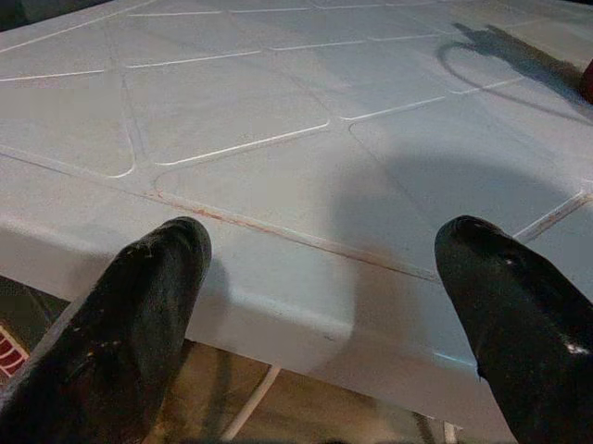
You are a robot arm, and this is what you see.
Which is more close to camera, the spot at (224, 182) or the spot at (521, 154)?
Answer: spot at (224, 182)
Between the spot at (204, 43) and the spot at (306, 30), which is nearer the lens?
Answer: spot at (204, 43)
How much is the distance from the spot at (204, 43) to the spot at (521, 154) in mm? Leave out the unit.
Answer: 231
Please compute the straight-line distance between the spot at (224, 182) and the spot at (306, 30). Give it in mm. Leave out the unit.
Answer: 234
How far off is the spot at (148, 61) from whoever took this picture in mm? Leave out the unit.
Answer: 248
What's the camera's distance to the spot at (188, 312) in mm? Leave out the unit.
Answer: 90
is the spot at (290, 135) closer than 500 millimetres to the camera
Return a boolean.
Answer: True
